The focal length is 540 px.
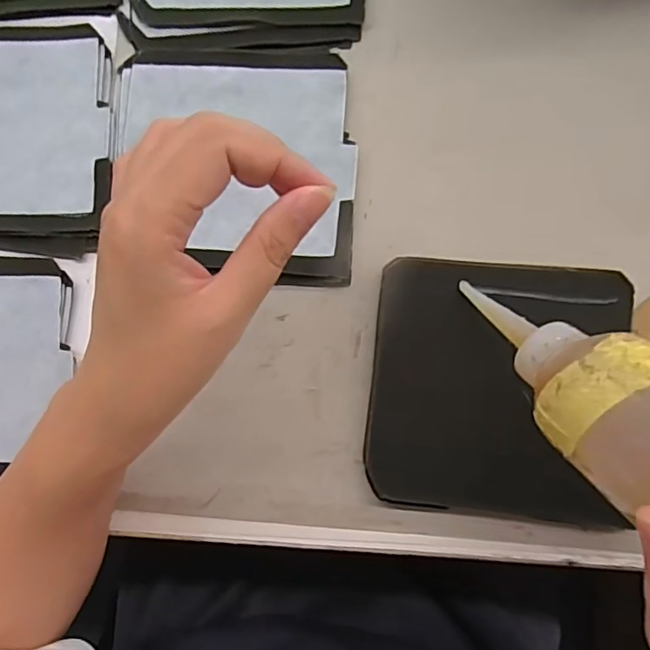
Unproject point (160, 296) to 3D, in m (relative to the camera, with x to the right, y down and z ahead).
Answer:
(-0.059, -0.010, 0.186)

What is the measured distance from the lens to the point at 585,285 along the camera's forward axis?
0.31m

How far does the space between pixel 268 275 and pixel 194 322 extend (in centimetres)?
3.3

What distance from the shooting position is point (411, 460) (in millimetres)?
302

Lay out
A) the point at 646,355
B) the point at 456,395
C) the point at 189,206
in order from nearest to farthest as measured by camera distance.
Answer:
the point at 189,206, the point at 646,355, the point at 456,395

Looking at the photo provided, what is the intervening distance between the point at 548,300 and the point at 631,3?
0.570 ft

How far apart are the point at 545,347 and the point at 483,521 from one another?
116 millimetres

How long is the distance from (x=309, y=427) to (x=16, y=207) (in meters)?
0.21

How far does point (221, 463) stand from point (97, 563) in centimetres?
8.5

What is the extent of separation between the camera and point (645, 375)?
20.9 cm

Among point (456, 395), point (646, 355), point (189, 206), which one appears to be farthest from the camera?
point (456, 395)

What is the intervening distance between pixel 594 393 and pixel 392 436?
0.12 metres

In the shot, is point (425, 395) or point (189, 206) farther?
point (425, 395)

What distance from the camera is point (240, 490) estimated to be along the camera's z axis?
0.975ft

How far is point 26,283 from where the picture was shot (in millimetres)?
304

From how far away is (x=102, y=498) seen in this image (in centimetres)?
23.5

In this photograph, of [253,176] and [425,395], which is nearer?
[253,176]

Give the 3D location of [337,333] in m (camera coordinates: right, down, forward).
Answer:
(0.005, 0.006, 0.315)

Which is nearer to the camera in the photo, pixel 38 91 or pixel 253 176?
pixel 253 176

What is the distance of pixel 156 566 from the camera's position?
436mm

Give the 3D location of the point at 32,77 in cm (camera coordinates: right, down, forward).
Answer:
(-17.8, -15.0, 31.4)

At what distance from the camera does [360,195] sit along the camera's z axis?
1.052 feet

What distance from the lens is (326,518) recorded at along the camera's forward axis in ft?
0.99
